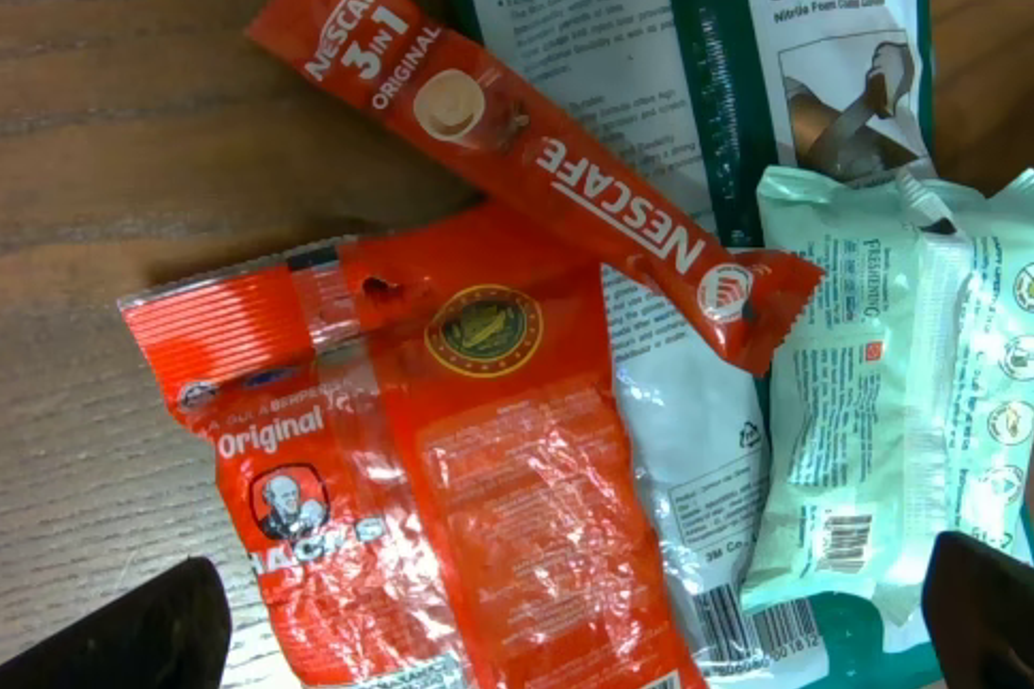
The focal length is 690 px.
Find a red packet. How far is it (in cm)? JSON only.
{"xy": [340, 24], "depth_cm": 16.6}
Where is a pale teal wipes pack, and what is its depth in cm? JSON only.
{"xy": [913, 357], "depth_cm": 18.4}
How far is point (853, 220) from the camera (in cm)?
18.1
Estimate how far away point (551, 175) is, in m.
0.174
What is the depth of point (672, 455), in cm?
20.6
